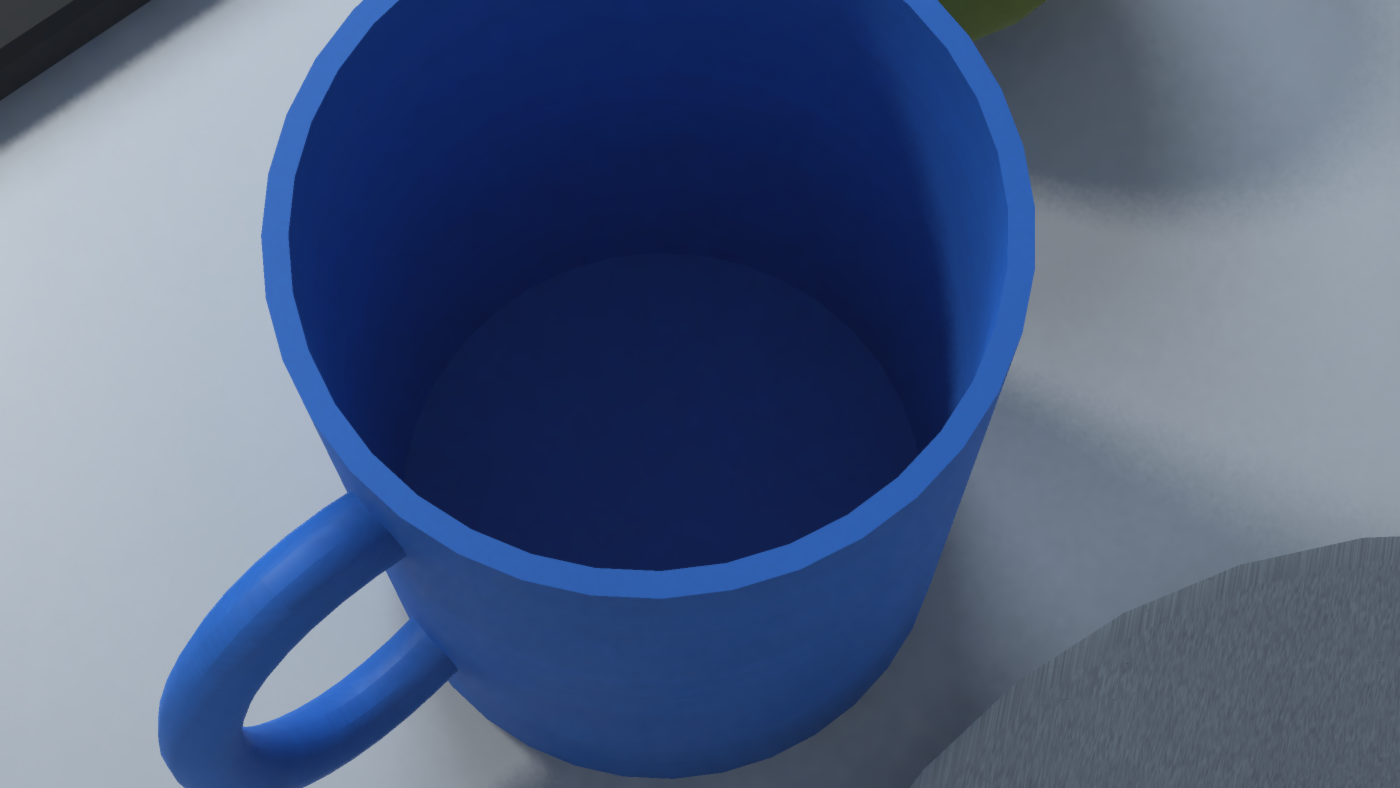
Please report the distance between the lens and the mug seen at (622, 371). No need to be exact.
approximately 38 cm
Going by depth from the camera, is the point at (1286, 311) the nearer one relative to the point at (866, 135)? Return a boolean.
false
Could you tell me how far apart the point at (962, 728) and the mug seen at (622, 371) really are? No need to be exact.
approximately 8 cm
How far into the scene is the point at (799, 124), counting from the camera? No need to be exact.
approximately 33 cm
